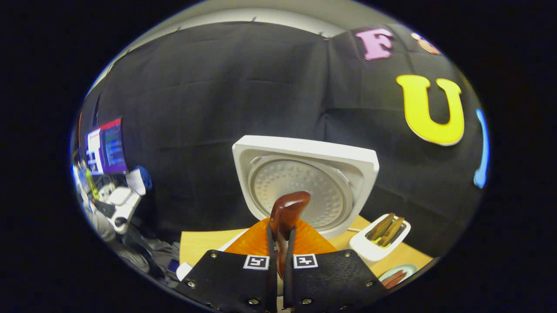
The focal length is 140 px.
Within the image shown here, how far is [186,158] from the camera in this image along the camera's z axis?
80.2cm

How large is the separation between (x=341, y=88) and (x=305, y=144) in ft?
1.922

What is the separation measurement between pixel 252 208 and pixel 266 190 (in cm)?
7.9

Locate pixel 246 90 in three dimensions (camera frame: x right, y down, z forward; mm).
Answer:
(-220, -529, 824)

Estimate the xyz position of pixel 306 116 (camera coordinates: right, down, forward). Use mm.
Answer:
(157, -283, 774)

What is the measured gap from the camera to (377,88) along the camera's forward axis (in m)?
0.415

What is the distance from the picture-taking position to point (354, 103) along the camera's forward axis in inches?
20.89

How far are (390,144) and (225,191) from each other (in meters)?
1.098

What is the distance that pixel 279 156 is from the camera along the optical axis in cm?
21.2

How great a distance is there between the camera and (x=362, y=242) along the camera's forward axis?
0.752ft

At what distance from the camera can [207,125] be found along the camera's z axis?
0.814 meters

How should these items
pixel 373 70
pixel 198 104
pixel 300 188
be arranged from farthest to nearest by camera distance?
pixel 198 104 > pixel 373 70 > pixel 300 188

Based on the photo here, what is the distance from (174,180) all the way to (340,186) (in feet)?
3.396

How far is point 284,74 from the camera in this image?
842 mm

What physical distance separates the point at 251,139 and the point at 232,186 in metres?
0.892

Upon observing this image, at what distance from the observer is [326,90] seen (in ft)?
2.127

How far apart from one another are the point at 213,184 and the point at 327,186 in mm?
950

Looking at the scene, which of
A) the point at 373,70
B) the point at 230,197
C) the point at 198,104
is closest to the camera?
the point at 373,70

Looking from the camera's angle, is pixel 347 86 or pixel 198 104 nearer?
pixel 347 86

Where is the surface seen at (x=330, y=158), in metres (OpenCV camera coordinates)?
(0.065, -0.002, 0.170)

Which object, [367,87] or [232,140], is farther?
[232,140]

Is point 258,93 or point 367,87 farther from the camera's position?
point 258,93

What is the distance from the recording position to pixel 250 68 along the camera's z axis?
75.2cm
